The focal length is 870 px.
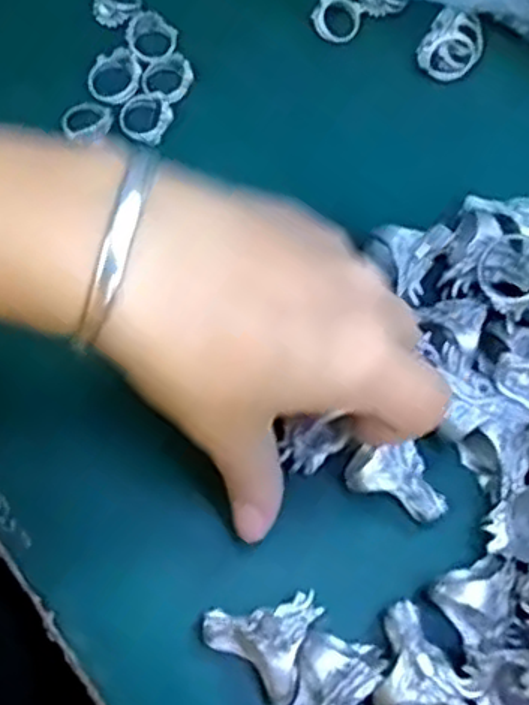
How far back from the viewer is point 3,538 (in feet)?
1.02

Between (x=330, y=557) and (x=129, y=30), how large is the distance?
0.24 meters

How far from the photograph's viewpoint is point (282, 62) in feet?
1.27

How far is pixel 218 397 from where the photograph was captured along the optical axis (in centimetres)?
23.6

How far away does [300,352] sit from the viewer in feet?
0.77

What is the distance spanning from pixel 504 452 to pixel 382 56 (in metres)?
0.19

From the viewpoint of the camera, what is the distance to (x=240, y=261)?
0.23 meters

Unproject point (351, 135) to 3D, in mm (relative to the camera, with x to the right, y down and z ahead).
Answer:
(39, -97, 389)

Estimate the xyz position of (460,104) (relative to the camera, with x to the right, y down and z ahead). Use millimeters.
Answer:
(87, -111, 392)

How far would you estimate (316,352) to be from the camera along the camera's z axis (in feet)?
0.77

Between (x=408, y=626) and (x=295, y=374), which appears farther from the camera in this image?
(x=408, y=626)

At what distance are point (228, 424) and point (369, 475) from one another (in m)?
0.08

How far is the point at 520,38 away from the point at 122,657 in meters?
0.31

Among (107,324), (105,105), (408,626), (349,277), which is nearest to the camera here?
(107,324)

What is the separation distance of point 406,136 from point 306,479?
167 millimetres

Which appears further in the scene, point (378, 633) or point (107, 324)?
point (378, 633)

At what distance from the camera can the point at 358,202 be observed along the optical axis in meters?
0.39

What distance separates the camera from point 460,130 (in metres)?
0.39

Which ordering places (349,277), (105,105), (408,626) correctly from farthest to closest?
(105,105) > (408,626) > (349,277)

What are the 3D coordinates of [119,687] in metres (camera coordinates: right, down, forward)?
(-0.049, 0.113, 0.294)

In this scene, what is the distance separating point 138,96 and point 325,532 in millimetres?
198

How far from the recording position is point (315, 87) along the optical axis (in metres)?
0.39

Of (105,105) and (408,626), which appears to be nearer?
(408,626)
